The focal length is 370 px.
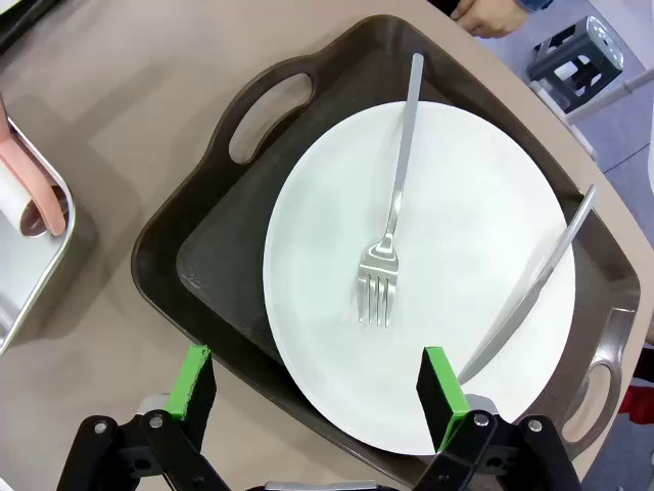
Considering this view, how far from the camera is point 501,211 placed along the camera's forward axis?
0.870ft

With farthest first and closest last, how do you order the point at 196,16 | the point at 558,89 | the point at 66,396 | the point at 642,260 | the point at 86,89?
the point at 558,89
the point at 642,260
the point at 196,16
the point at 86,89
the point at 66,396

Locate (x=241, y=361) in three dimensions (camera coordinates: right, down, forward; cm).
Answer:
(-5.3, 6.7, 21.4)

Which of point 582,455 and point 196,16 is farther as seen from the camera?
point 582,455

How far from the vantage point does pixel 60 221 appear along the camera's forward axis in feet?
0.587

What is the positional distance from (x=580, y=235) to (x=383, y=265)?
0.217 m

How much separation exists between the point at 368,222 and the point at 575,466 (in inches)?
13.28

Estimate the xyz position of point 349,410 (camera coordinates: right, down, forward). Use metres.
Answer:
(0.013, 0.098, 0.214)

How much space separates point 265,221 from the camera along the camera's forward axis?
24.3 centimetres

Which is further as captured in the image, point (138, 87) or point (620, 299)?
point (620, 299)

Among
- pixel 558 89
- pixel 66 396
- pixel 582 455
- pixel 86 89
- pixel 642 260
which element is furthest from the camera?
pixel 558 89

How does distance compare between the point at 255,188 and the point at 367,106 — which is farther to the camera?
the point at 367,106

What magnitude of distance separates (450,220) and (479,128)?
8.0 cm

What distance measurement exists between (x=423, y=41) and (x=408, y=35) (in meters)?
0.013

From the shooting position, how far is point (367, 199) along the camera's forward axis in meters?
0.237

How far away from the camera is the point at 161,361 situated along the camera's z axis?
0.717 ft

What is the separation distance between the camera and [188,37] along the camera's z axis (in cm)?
24.8

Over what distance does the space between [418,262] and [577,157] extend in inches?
9.29

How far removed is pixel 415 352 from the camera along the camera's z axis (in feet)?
0.781

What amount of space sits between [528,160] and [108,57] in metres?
0.351

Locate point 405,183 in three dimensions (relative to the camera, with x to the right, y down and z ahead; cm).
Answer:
(5.3, -4.7, 24.8)

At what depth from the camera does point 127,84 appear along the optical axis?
23.4cm

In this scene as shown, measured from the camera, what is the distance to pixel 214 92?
0.247 m
